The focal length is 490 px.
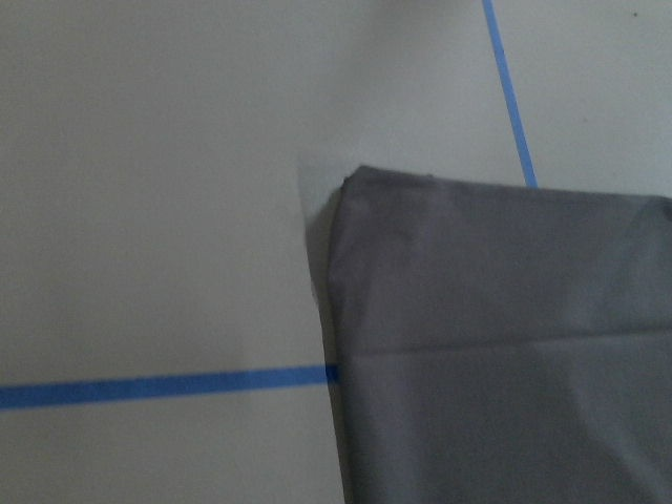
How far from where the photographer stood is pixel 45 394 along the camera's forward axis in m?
0.210

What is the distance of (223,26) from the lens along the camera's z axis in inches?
12.02

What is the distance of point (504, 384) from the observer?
11.32 inches

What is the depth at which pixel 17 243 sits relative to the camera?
0.227m

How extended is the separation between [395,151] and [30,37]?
0.710 feet

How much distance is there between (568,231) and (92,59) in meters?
0.321

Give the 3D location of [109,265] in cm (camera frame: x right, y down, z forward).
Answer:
(-11.0, 0.5, 23.7)

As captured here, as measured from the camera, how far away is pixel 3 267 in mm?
221

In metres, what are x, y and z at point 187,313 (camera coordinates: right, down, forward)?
(-0.074, 0.029, 0.242)

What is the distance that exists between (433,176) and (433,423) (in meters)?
0.154

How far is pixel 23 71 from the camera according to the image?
0.253 metres

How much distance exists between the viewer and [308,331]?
0.259 meters

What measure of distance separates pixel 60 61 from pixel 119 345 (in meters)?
0.158

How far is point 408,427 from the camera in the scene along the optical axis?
258mm

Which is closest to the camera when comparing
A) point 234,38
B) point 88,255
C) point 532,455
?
point 88,255

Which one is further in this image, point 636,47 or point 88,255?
point 636,47

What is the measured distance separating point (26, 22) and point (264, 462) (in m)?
0.263

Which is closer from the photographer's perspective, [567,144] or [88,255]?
[88,255]

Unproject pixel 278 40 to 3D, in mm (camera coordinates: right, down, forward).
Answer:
(-37, -139, 317)

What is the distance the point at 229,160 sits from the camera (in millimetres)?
277

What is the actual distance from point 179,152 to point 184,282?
7.4 cm

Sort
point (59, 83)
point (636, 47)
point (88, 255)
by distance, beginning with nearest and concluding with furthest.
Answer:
point (88, 255) → point (59, 83) → point (636, 47)

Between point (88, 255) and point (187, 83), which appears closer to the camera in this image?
point (88, 255)
